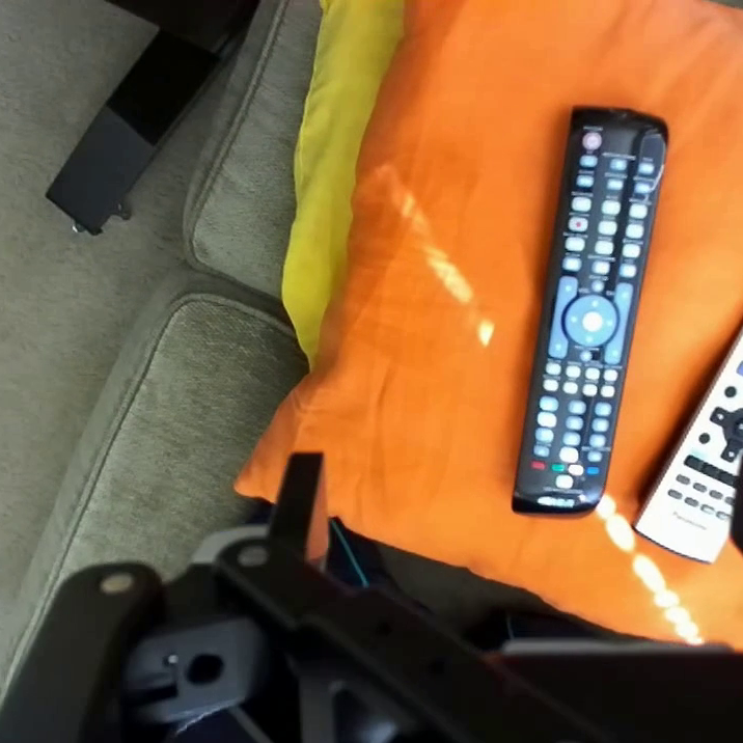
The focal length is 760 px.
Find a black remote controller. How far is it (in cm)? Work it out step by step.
Position in the image: (618, 138)
Edge pixels: (559, 513), (622, 110)
Size in the image = √((622 - 559)² + (513 - 110)²) = 408 px
True size ≈ 20.6 cm
Depth = focal length · true size / size in the image = 760 · 20.6 / 408 = 38.4 cm
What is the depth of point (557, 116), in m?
0.38
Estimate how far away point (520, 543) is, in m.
0.46
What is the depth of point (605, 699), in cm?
8.8
